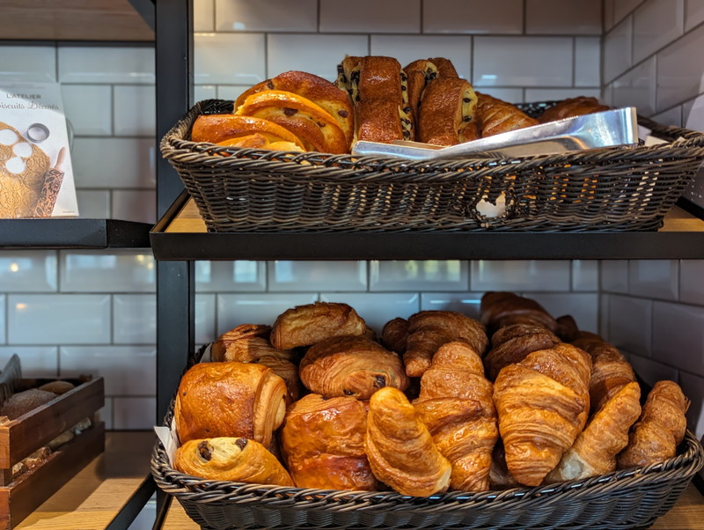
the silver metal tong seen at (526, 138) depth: 74.2 cm.
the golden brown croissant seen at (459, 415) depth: 75.2 cm.
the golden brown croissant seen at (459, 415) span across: 6.3 cm.
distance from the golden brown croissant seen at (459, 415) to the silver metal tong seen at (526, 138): 24.3 cm.
